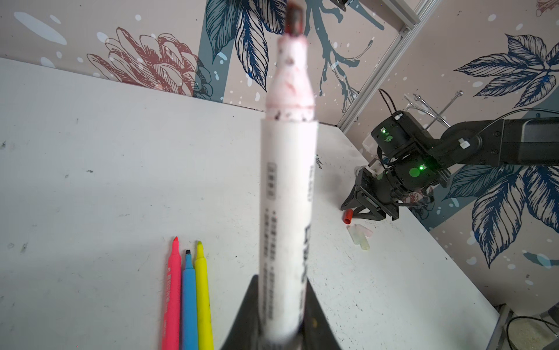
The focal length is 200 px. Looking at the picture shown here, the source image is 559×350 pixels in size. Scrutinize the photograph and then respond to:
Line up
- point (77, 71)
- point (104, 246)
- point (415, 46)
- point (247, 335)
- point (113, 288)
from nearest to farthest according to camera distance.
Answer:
1. point (247, 335)
2. point (113, 288)
3. point (104, 246)
4. point (77, 71)
5. point (415, 46)

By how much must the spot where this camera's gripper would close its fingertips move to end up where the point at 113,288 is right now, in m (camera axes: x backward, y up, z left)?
(-0.118, -0.067, 0.177)

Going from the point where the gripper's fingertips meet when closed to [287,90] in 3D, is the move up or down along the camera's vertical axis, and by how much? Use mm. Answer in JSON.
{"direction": "up", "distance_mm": 68}

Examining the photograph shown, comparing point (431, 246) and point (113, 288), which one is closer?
point (113, 288)

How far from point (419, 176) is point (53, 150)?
0.560 m

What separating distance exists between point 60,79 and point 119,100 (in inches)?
3.76

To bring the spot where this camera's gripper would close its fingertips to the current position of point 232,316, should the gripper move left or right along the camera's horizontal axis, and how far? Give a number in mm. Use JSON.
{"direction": "left", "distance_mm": 55}

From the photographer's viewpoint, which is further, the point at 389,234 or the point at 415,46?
the point at 415,46

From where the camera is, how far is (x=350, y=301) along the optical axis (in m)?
0.326

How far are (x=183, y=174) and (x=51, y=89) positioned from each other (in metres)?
0.273

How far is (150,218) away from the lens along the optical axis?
276 mm

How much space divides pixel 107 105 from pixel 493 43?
941mm

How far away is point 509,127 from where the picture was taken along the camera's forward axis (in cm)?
24.8

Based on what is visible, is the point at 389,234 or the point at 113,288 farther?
the point at 389,234

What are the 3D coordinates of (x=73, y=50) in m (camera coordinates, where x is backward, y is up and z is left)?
(-0.410, 0.233, 0.428)

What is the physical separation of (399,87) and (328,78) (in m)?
0.263

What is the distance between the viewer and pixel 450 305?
0.423 metres

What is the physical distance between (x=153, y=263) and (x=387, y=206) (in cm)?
40.0

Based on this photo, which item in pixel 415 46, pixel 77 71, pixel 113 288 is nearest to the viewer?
pixel 113 288

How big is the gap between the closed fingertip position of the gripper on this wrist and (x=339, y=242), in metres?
0.348

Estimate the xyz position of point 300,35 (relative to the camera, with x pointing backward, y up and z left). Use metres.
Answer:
(-0.048, 0.031, -0.005)

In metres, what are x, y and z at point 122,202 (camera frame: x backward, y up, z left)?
(-0.274, -0.041, 0.218)

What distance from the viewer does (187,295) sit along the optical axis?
0.742ft

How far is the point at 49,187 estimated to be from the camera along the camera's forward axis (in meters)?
0.248

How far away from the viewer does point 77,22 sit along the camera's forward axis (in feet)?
1.270

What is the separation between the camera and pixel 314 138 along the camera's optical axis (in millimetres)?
50

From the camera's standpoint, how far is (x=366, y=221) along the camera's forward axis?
19.53 inches
